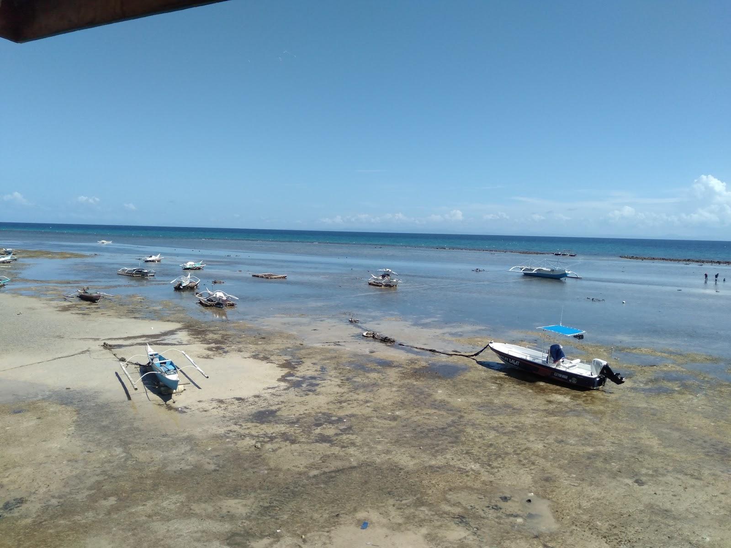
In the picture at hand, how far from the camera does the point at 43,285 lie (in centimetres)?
4178

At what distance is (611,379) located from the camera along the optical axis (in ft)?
57.9

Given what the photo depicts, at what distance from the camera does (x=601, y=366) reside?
17.7 meters

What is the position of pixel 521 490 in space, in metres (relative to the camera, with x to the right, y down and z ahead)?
(3.66, 5.08, 10.89)

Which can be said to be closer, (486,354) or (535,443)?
(535,443)

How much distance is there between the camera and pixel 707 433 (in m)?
14.5

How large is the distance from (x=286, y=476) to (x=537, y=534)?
5.66m

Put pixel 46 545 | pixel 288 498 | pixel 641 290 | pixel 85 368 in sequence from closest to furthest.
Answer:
pixel 46 545 → pixel 288 498 → pixel 85 368 → pixel 641 290

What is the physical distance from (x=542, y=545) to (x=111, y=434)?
442 inches

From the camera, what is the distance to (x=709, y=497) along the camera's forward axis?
429 inches

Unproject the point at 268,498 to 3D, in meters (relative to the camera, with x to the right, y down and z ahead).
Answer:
(-2.11, 4.92, 10.15)

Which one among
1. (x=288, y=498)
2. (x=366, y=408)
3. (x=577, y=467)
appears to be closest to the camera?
(x=288, y=498)

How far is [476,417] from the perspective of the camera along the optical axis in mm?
15141

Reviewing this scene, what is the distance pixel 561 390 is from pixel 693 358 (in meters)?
10.4

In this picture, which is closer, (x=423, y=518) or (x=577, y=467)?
(x=423, y=518)

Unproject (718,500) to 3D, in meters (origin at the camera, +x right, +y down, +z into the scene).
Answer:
(8.19, 5.27, 10.78)

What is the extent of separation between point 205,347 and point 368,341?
27.0 ft

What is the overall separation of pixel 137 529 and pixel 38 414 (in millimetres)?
7515

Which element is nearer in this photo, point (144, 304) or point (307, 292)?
point (144, 304)

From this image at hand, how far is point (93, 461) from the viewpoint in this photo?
1150 centimetres

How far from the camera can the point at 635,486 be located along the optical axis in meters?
11.3

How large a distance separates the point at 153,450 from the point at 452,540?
7.84 m

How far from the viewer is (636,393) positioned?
1803cm
